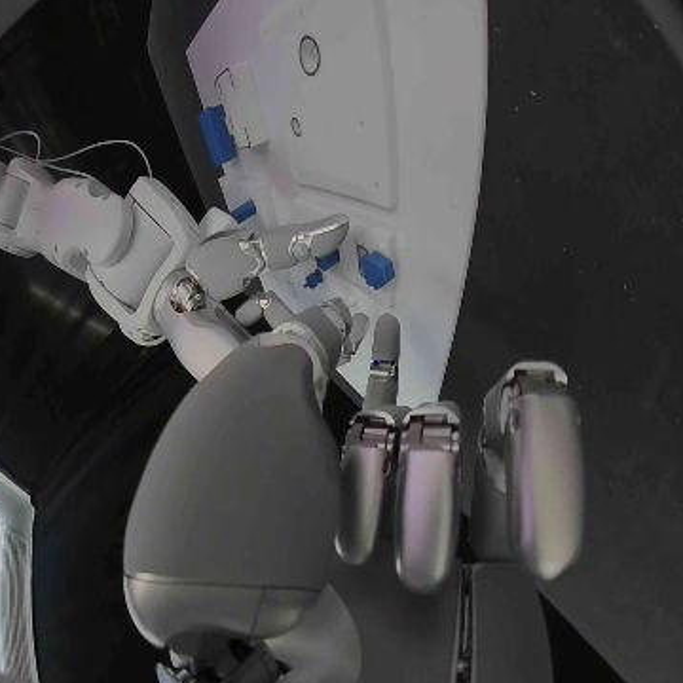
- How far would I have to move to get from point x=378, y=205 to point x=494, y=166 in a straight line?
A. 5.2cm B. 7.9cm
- B.
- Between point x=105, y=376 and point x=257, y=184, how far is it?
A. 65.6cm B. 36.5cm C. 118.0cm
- C.
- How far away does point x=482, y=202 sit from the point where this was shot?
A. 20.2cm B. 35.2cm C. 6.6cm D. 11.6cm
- D.
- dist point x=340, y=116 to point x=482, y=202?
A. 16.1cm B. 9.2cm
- B.
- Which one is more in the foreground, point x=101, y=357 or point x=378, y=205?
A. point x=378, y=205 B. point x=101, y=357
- A.
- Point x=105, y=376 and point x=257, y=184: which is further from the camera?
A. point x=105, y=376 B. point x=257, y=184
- A.
